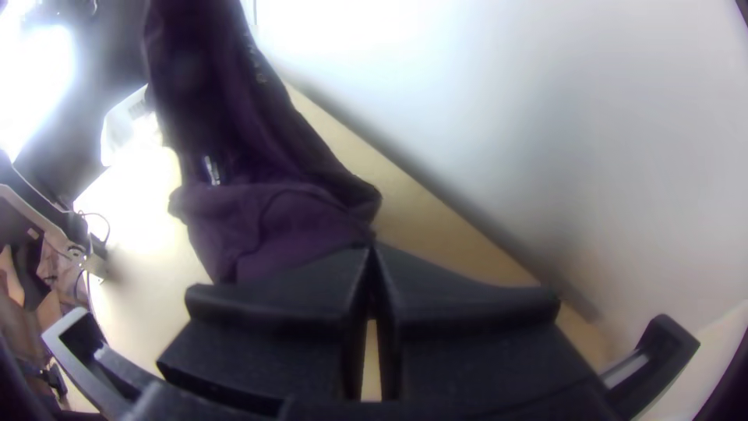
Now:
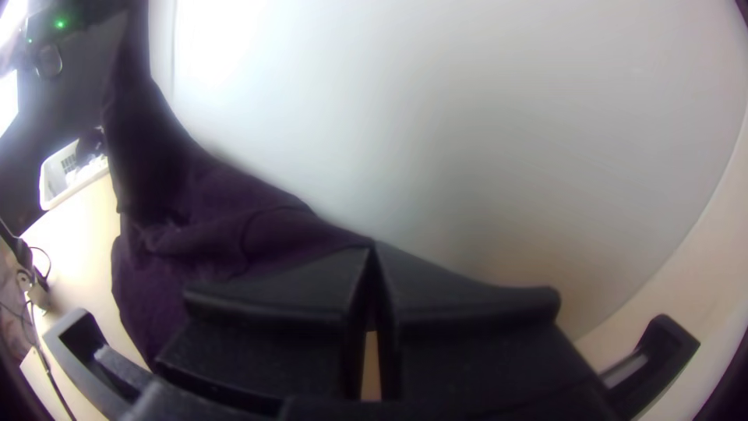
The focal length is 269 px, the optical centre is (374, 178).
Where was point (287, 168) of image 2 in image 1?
[396, 114]
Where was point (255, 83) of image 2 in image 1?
[360, 15]
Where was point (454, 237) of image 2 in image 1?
[573, 225]
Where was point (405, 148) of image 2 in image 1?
[547, 117]
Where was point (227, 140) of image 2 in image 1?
[323, 77]
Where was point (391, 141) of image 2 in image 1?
[532, 106]
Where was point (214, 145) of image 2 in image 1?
[307, 81]
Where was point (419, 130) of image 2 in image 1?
[567, 101]
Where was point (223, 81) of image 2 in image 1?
[318, 13]
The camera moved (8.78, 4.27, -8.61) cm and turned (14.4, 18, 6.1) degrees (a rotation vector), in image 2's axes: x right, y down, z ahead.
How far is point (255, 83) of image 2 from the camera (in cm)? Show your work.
Match in image 1: (360, 15)
Lens distortion: too large to triangulate
Estimated depth ≈ 64.8 cm
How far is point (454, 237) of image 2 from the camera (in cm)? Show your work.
Match in image 1: (573, 225)
Lens distortion: too large to triangulate
Estimated depth ≈ 59.7 cm
